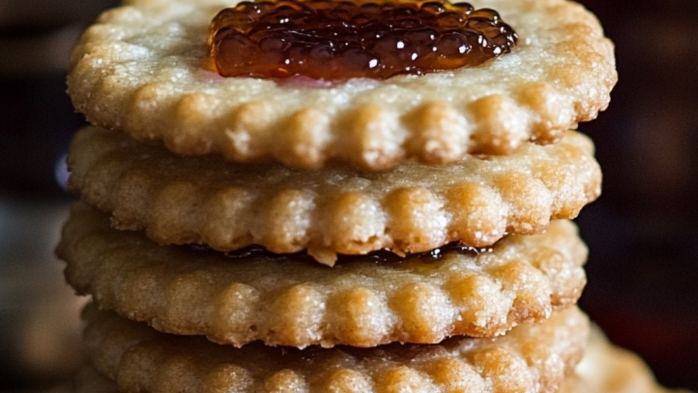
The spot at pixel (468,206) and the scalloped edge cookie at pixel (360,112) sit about 1.6 cm from each other.
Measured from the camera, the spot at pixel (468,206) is 20.5 cm away.
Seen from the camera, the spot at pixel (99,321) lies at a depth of 22.5 cm.
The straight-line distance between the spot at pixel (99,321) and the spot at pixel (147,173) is 2.3 cm.
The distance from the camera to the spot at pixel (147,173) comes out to 21.3 cm.
